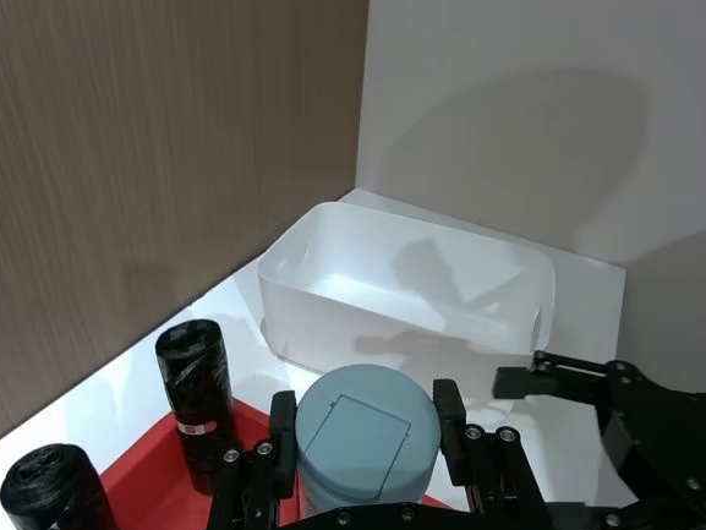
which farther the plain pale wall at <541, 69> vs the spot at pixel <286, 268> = The plain pale wall at <541, 69>.
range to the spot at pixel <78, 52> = 15 in.
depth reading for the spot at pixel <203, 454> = 15 in.
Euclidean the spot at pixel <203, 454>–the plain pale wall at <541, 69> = 26 in.
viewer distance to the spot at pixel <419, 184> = 34 in.
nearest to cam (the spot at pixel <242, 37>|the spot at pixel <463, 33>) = The spot at pixel <242, 37>.
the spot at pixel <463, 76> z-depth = 29 in.
